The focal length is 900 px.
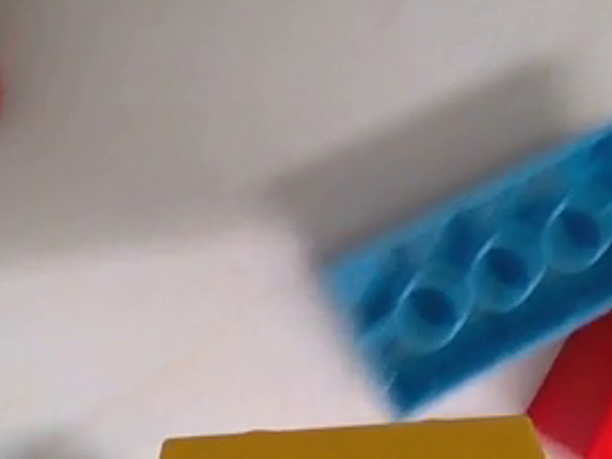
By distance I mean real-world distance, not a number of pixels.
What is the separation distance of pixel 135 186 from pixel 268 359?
4.3 cm

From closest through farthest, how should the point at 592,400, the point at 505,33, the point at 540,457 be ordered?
1. the point at 540,457
2. the point at 592,400
3. the point at 505,33

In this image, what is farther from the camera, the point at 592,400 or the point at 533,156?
the point at 533,156

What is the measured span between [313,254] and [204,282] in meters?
0.023

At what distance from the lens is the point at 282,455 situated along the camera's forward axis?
0.071 meters

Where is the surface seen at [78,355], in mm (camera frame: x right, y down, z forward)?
(-44, 25, 176)

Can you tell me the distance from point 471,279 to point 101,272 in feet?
0.233

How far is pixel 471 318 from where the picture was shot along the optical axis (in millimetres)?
167

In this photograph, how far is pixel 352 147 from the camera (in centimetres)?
18.3

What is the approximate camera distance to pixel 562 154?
0.164 m

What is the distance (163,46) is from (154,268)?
42mm

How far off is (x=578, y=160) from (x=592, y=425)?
50 mm

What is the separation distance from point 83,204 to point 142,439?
0.156 ft

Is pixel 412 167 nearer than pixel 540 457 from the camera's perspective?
No

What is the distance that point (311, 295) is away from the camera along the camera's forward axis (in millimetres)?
182

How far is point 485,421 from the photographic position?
2.88 inches

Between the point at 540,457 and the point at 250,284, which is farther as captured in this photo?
the point at 250,284

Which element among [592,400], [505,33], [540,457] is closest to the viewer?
[540,457]

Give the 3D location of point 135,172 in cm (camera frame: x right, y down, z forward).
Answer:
(-3.3, -1.1, 17.7)

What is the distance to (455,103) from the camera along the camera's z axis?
7.31 inches

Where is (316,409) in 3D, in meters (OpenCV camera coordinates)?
(0.002, 0.037, 0.183)

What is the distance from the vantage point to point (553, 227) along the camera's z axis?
168 mm

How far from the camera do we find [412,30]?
0.184 m
